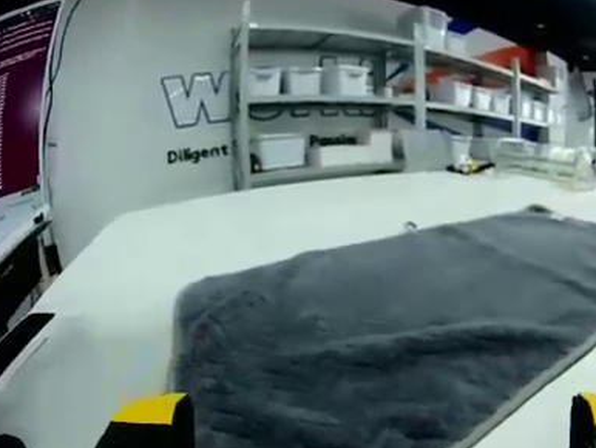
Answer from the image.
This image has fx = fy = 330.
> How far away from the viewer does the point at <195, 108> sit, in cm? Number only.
259.4
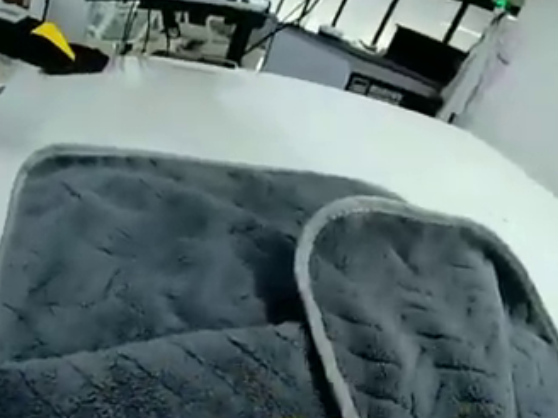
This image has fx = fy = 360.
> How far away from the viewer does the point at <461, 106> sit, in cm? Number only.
228.7
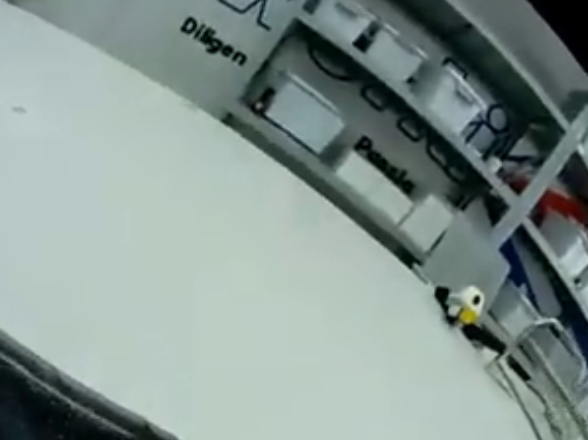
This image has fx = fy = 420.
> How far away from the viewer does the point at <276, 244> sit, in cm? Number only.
43.6
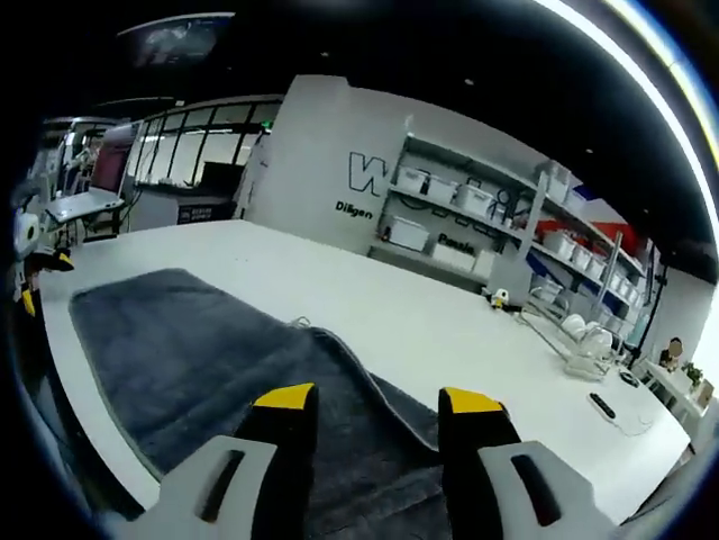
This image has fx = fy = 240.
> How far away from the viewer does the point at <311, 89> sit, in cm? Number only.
226.1
